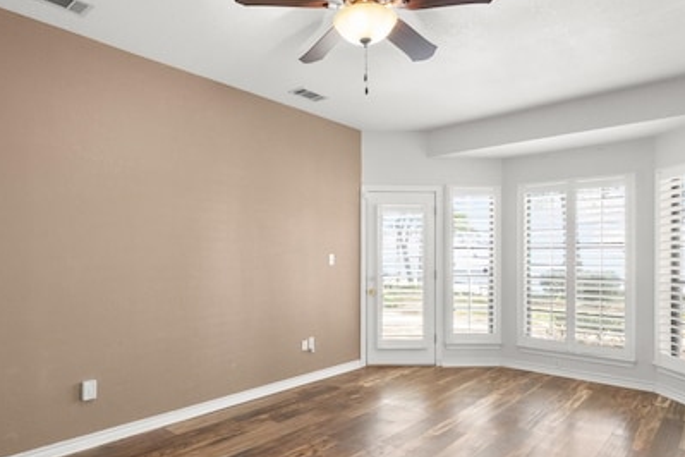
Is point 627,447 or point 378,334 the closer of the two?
point 627,447

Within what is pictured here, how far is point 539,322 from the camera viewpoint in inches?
213

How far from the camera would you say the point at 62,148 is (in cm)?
328

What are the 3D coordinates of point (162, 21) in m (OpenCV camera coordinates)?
(-1.16, -1.31, 3.21)

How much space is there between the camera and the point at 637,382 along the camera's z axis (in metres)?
4.73

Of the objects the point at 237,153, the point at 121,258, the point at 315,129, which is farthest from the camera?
the point at 315,129

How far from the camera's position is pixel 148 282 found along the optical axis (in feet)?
12.1

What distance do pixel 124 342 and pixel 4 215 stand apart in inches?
45.4

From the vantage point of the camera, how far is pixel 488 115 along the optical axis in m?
5.22

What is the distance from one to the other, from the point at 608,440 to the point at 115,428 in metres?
3.51

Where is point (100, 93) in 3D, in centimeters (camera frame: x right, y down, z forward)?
(-171, -94, 350)

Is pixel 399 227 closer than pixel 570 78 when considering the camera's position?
No

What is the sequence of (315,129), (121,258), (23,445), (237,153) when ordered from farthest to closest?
(315,129)
(237,153)
(121,258)
(23,445)

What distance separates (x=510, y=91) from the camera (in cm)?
448

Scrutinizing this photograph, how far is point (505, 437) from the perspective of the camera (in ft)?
11.2

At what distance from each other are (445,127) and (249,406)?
3.67 meters

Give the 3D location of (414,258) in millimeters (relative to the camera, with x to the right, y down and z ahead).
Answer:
(849, 372, 5750)

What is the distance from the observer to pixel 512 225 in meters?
5.72

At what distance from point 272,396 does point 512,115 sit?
369cm

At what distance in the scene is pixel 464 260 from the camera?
5740mm

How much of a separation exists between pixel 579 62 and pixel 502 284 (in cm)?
269

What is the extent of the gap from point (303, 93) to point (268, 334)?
226 centimetres

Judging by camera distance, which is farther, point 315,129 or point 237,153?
point 315,129
